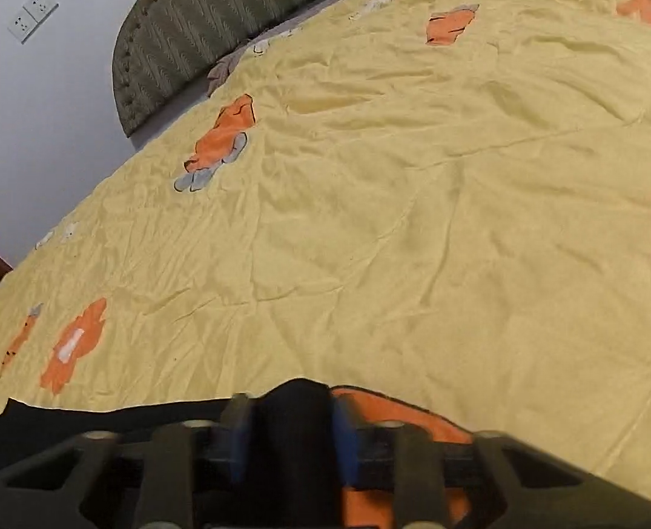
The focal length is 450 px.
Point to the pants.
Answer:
(65, 430)

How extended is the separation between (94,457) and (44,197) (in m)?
1.491

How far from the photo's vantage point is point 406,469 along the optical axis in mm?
73

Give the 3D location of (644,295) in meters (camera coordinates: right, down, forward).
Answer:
(0.100, 0.007, 0.115)

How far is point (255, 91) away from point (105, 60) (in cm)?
86.5

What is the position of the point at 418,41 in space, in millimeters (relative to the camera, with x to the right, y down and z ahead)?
(79, -188, 341)

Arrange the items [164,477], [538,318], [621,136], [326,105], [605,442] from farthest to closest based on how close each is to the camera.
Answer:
[326,105] → [621,136] → [538,318] → [605,442] → [164,477]

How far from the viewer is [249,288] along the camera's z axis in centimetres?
23.3

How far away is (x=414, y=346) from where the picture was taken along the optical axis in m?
0.151

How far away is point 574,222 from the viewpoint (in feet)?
0.482

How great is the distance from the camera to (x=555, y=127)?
0.606 ft

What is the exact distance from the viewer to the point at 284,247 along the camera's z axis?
24.0 cm

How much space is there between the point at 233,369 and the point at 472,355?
11.0 centimetres

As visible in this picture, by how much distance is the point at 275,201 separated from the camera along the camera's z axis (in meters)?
0.281

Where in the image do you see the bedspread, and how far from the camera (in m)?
[429,182], 0.208 m

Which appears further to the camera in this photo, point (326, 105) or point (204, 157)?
point (204, 157)

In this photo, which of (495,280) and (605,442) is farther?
(495,280)

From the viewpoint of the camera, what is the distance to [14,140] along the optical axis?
44.35 inches

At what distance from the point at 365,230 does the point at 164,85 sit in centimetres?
112.0
